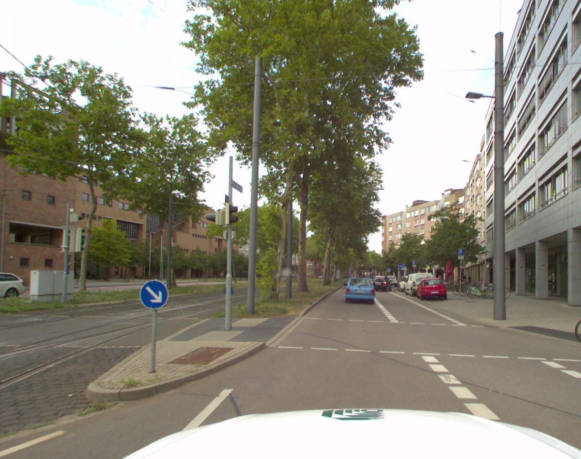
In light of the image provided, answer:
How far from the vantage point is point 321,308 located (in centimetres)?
1670

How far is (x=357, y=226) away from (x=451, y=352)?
37470 millimetres

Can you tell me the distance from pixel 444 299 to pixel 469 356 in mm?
17454

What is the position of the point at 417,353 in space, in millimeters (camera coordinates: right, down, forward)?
(2600, 2485, 7147)

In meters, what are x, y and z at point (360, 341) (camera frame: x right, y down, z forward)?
(1.70, 2.62, 8.53)

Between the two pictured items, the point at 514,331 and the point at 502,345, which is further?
the point at 514,331

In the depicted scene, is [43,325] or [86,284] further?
[86,284]

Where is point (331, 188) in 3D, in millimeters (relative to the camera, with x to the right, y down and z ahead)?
(2696, -2385, 22999)

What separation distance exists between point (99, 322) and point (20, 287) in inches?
476

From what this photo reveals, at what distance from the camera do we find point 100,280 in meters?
65.1

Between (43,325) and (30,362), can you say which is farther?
(43,325)

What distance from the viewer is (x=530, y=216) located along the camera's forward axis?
77.8 ft

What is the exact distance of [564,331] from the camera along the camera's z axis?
9.95m

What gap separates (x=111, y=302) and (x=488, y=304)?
65.6 feet

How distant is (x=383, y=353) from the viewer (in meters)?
7.28

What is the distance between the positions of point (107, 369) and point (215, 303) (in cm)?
1427

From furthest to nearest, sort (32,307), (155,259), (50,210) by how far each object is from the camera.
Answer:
(155,259) > (50,210) > (32,307)

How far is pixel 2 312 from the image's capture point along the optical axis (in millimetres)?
15124

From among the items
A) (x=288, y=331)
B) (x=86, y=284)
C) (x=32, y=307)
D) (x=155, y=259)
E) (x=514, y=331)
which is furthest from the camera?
(x=155, y=259)

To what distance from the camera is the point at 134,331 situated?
437 inches

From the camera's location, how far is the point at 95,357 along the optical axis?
7.59 metres

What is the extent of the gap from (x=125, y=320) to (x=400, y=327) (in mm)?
9295

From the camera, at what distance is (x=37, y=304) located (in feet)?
59.4
